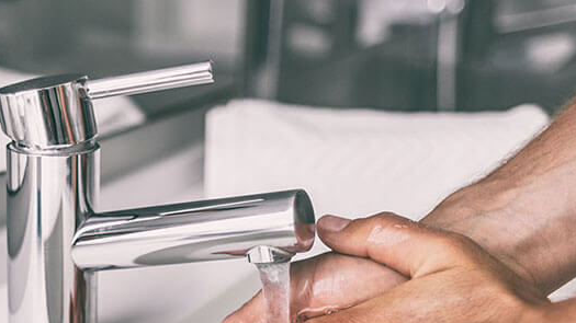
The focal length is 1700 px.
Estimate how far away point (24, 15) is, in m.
0.96
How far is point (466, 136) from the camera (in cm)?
101.0
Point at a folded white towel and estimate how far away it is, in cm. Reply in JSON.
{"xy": [357, 153], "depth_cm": 99.6}
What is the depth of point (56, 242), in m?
0.78
